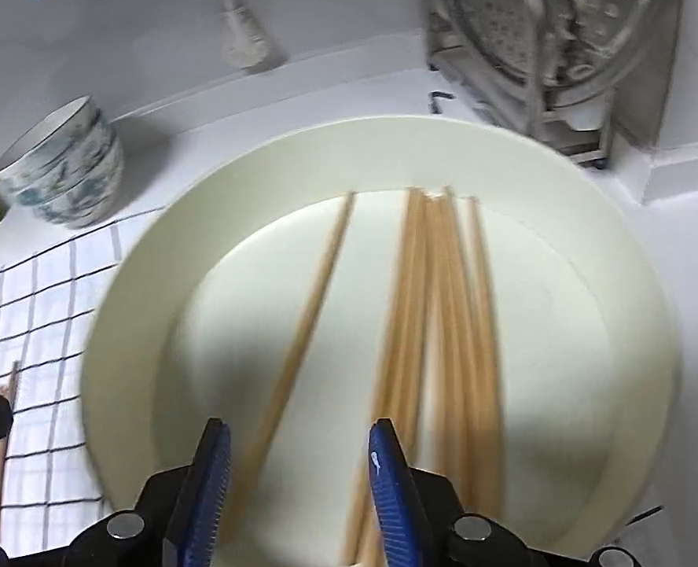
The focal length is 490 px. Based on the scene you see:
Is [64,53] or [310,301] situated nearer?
[310,301]

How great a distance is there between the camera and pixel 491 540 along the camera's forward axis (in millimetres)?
71

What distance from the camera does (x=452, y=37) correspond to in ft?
1.549

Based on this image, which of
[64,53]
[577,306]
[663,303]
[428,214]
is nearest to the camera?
[663,303]

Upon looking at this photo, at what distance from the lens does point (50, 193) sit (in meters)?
0.365

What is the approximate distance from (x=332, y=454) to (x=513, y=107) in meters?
0.321

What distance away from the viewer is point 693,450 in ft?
0.694

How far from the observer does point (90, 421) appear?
0.196 meters

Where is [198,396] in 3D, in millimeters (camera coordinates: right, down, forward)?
(-85, 64, 261)

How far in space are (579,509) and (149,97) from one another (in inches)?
20.75

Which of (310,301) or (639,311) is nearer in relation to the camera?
(639,311)

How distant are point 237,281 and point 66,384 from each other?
0.155 meters

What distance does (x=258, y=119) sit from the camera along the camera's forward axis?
1.595ft

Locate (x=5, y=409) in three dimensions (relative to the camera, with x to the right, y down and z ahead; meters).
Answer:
(-0.121, 0.043, 0.136)

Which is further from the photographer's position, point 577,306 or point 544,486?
point 577,306

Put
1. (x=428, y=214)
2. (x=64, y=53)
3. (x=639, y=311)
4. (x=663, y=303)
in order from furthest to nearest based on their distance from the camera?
1. (x=64, y=53)
2. (x=428, y=214)
3. (x=639, y=311)
4. (x=663, y=303)

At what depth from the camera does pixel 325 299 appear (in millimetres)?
289

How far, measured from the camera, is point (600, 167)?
35.6 centimetres

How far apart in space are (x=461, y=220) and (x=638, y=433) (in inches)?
6.84

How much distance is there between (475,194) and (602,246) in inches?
3.81

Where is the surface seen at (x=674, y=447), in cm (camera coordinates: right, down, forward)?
(18.6, 8.6, 21.5)

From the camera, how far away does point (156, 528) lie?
72mm

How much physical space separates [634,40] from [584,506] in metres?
0.234
